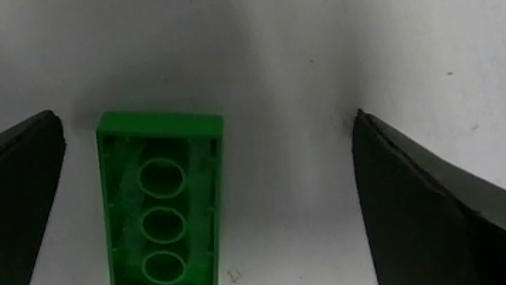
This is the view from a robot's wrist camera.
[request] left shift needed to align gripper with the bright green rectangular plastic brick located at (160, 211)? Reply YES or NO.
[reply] YES
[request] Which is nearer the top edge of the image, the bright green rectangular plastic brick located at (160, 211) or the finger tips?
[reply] the finger tips
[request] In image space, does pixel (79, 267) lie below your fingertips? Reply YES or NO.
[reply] YES
